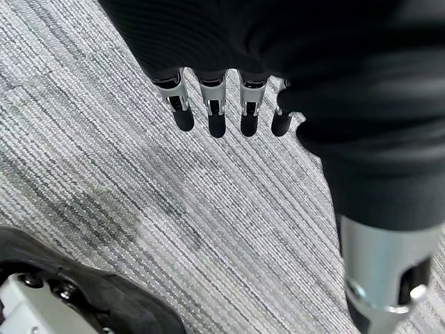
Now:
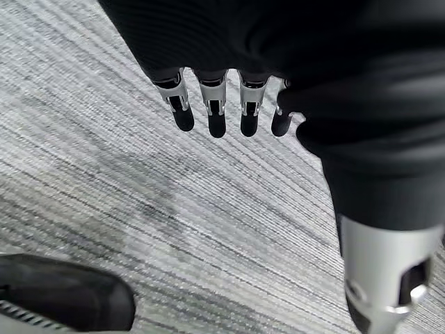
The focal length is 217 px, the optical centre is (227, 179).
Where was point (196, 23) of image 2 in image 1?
on the gripper
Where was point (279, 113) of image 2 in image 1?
on the gripper
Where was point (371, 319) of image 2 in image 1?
on the gripper
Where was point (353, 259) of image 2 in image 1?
on the gripper
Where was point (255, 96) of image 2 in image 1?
on the gripper
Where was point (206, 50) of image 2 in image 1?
on the gripper
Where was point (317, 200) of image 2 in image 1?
hidden
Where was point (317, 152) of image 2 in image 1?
on the gripper
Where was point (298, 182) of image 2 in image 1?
hidden
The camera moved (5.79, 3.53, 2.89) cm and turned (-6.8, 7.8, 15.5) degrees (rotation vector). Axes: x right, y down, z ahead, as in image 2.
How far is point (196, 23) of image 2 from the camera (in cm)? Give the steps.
In image 1: it moves with the camera, so can't triangulate
Depth by eye: about 6.3 cm
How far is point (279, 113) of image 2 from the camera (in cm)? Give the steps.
In image 1: it moves with the camera, so can't triangulate
Depth by eye: about 16.0 cm
